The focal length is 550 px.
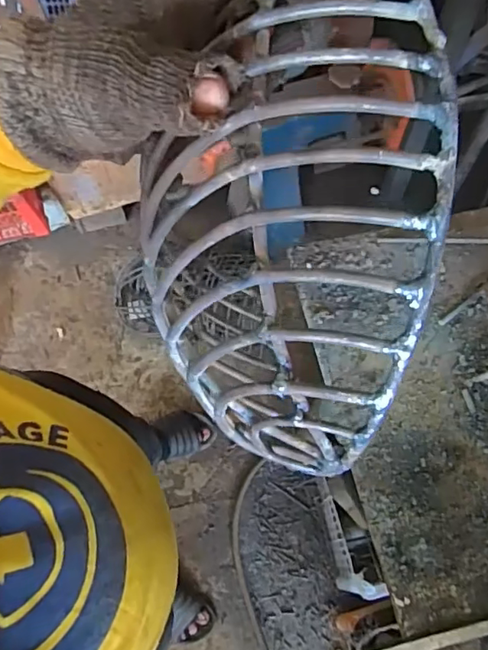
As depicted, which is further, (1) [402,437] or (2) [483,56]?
(2) [483,56]

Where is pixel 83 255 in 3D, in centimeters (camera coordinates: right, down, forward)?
(-41.7, -17.9, 150.0)

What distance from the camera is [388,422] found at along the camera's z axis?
0.43 m

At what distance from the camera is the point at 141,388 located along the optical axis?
134.5 cm

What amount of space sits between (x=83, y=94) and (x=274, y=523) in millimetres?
1123

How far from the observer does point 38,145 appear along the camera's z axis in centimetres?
29.4

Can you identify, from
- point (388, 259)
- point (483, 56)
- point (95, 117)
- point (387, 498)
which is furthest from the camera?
point (483, 56)

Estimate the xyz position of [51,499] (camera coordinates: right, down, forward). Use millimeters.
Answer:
(-97, 89, 283)

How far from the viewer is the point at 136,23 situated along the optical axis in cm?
24.6

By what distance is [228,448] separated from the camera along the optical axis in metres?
1.29

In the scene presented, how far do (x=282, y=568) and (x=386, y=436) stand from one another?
0.88 m

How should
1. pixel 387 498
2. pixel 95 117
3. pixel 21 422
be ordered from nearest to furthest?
pixel 95 117 → pixel 21 422 → pixel 387 498

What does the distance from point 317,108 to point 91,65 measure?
10.3 cm

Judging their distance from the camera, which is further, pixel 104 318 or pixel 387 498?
pixel 104 318

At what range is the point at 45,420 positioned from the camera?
1.025 feet

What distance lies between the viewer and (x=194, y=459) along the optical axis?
1.28 metres

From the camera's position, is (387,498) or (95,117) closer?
(95,117)

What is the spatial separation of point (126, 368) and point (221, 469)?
341 mm

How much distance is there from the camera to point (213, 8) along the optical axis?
24.8 cm

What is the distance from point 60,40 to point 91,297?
1229 millimetres

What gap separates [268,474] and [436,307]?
0.87 meters

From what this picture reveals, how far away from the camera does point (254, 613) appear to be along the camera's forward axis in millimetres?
1145

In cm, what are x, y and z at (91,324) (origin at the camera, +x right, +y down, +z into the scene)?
(-37.9, 0.3, 141.7)
